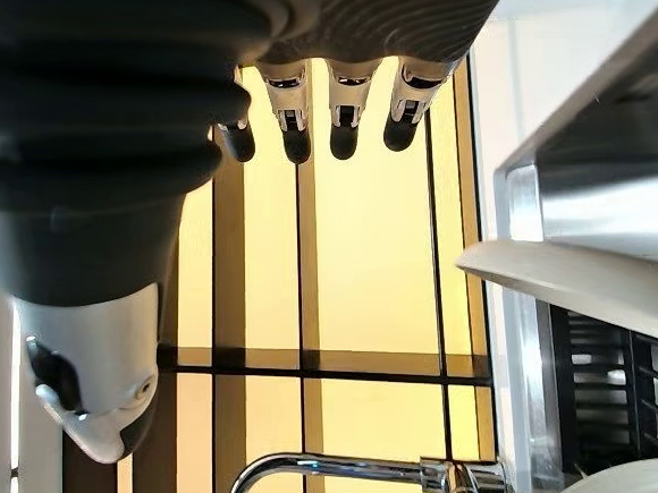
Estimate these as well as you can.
Measured from the camera, the closer of the spot at pixel [70, 119] and the spot at pixel [557, 374] is the spot at pixel [70, 119].
Depth-wise, of the spot at pixel [567, 283] and the spot at pixel [141, 364], the nearer is the spot at pixel [141, 364].
The real-world distance between the spot at pixel [557, 374] and the spot at pixel [567, 283] is approximately 0.351 metres.
